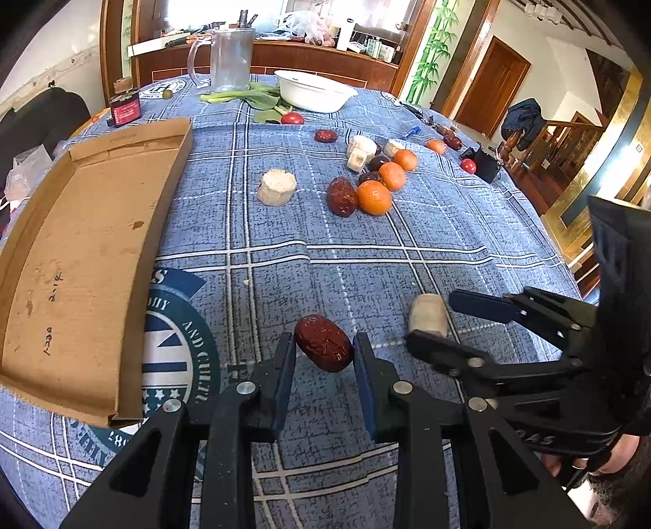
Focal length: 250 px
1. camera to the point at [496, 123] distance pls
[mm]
3248 mm from the camera.
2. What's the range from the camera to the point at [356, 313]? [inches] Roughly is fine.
Estimated at 7 in.
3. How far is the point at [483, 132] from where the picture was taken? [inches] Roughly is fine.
Roughly 137 in from the viewpoint.
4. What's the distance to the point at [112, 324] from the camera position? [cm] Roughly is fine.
12 cm, roughly.
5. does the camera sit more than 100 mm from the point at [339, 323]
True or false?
True
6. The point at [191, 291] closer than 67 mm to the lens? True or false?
False
